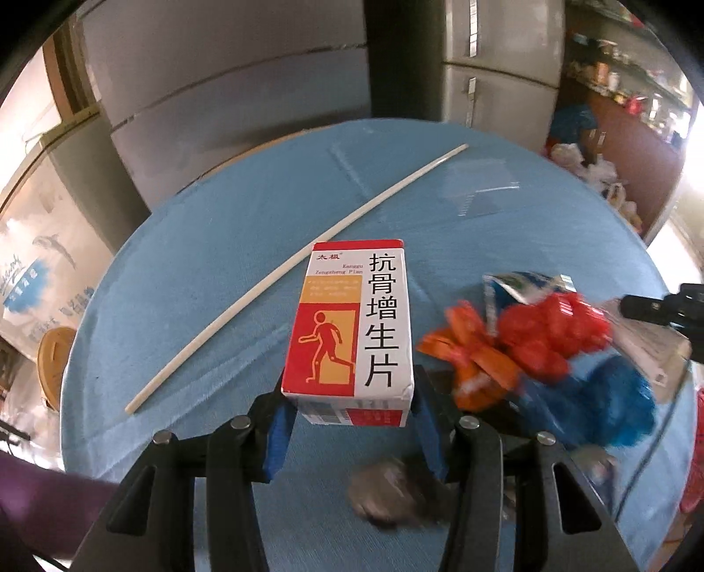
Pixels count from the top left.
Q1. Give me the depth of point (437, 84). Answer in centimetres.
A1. 55.4 cm

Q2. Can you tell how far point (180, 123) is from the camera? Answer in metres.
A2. 0.386 m

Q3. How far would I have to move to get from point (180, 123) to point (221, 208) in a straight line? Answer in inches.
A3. 12.1 in

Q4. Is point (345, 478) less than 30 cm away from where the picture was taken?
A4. yes

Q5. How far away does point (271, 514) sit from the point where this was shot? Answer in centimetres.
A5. 13.3 cm

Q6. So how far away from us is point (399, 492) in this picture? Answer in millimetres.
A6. 101 mm

